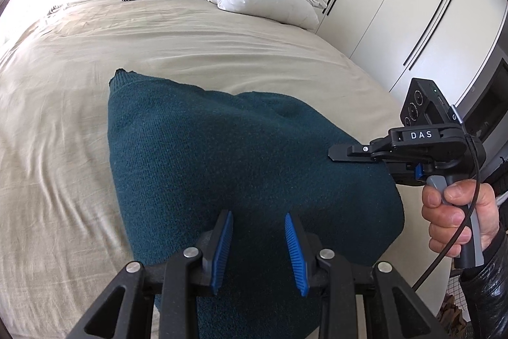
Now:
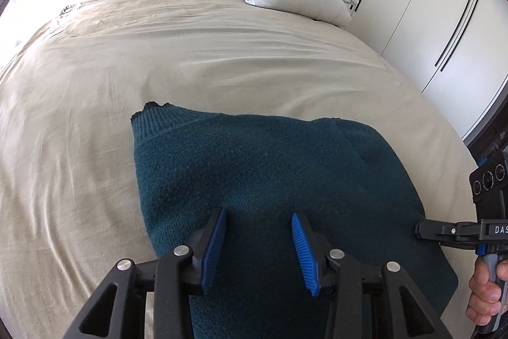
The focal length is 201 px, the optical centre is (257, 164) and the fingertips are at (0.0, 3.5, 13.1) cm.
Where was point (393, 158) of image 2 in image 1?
[319, 117]
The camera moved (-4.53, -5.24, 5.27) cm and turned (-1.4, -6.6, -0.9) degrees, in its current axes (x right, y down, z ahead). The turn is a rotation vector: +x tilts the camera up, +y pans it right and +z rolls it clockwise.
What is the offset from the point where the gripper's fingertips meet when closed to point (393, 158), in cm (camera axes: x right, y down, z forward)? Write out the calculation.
In image 1: (319, 117)
Lens distortion: too large to triangulate
Estimated depth ≈ 18.2 cm
Right of the camera ≈ 14.8 cm
Down from the camera ≈ -0.7 cm
Offset = (right, down, depth) − fingertips = (14.8, -0.7, 18.2) − (0.0, 3.5, 13.1) = (14.8, -4.2, 5.1) cm
Is that point where the fingertips would close? no
